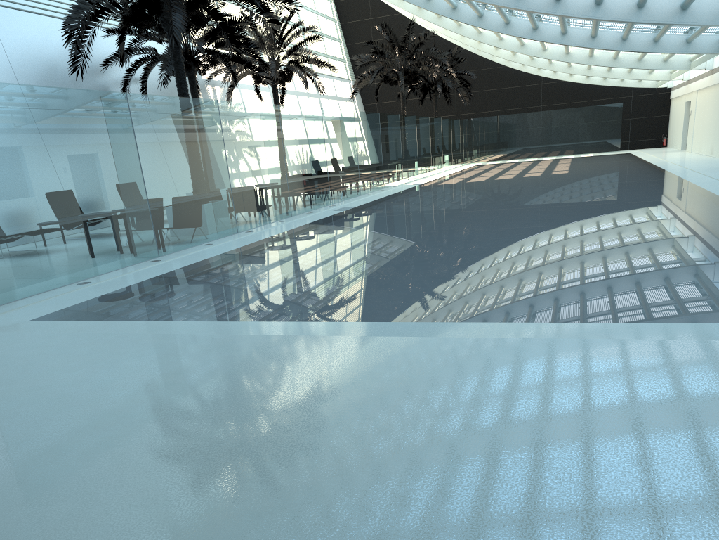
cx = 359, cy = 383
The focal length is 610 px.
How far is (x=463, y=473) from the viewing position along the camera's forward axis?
2894mm

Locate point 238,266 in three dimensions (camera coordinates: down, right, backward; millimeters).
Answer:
(-1817, -1869, -9444)

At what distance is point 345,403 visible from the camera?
3813mm

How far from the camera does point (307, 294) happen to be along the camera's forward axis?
7.08 meters

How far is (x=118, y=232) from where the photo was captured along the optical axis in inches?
387

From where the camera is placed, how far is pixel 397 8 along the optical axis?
3247cm

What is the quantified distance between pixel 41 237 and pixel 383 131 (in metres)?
17.1

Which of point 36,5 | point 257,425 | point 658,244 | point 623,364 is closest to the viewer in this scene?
point 257,425

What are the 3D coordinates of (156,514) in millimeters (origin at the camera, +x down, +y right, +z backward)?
(593, -924, -2792)

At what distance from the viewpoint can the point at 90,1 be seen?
11.6 metres

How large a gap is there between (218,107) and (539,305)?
30.8ft

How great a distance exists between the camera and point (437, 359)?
14.6 feet

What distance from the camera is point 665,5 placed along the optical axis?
1436 centimetres

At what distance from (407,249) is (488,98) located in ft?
111

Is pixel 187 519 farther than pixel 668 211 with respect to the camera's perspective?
No

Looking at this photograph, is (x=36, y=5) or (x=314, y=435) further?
(x=36, y=5)

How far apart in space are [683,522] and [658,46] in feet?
73.0

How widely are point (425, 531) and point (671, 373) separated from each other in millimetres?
2243

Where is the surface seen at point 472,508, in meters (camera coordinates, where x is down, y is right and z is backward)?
(0.53, 0.48, -2.62)

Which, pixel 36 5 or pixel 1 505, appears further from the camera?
pixel 36 5

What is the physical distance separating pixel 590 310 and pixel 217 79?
23828mm

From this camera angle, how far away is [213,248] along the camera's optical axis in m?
11.5

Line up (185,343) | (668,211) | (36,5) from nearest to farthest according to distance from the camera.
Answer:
1. (185,343)
2. (668,211)
3. (36,5)
